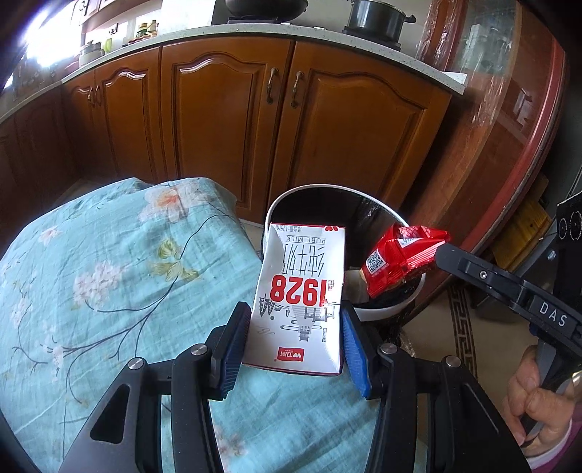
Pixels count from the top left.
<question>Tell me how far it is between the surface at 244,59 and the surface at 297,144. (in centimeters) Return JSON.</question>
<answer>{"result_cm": 28.8}</answer>
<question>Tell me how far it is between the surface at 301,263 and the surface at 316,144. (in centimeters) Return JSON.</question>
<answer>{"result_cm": 55.9}</answer>
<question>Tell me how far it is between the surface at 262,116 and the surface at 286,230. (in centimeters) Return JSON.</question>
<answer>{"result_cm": 54.1}</answer>
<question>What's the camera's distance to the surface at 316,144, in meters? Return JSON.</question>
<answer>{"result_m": 0.595}</answer>
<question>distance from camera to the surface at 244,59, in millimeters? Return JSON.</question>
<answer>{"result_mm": 434}</answer>
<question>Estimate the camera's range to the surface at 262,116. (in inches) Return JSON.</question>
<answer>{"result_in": 21.6}</answer>
